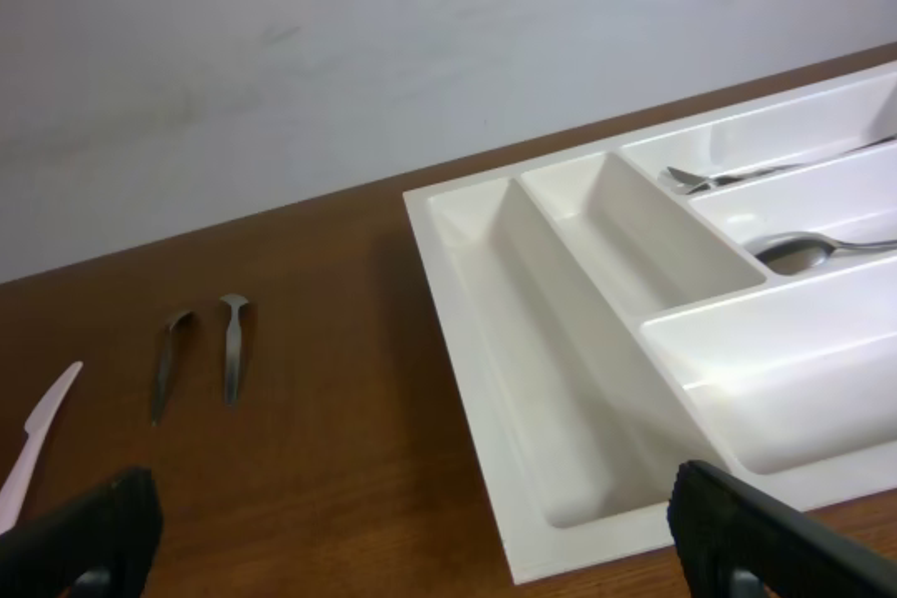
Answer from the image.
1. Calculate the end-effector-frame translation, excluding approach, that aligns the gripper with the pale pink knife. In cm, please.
left 25.8 cm / down 19.1 cm
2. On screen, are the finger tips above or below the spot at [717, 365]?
below
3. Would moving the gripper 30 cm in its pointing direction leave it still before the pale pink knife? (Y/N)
N
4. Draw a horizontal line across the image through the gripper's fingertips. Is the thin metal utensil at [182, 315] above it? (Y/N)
Y
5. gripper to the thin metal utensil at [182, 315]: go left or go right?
left
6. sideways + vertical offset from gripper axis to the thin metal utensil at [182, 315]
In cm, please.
left 20.3 cm / down 14.1 cm
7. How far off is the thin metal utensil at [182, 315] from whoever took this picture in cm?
46.1 cm
